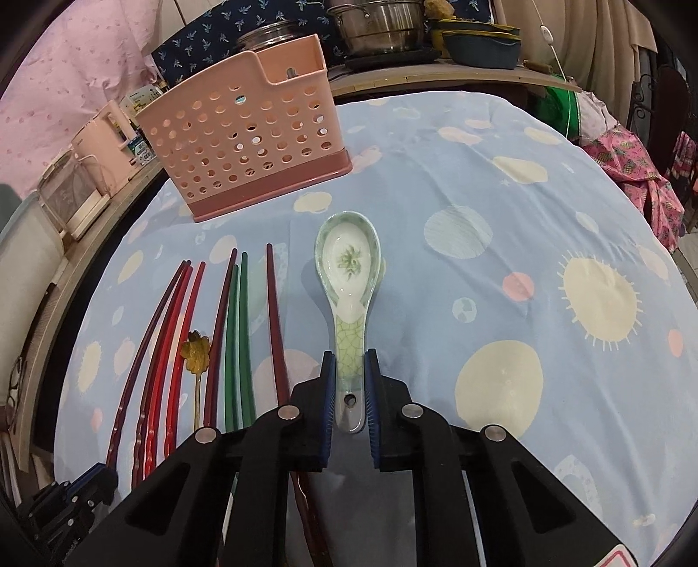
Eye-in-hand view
What's the camera depth reading for the spot at (449, 128)?
1) 93 mm 2) 254 mm 3) 154 mm
Answer: 2
Checking: how far is the spot at (507, 214) from the spot at (322, 122)?
1) 170 mm 2) 116 mm 3) 249 mm
Answer: 1
The spot at (451, 343) — depth?
1) 198 mm 2) 123 mm
Answer: 2
Which is further off, the spot at (209, 196) or the spot at (162, 296)?
1) the spot at (209, 196) 2) the spot at (162, 296)
Answer: 1
Work out how far the spot at (507, 214) is from the camera's viewpoint.
1) 160 mm 2) 83 mm
Answer: 1
Quick one: depth of the spot at (270, 152)?
1) 307 mm 2) 214 mm
Answer: 2
Estimate the camera's range to the spot at (322, 122).
1) 142 mm 2) 203 mm
Answer: 2
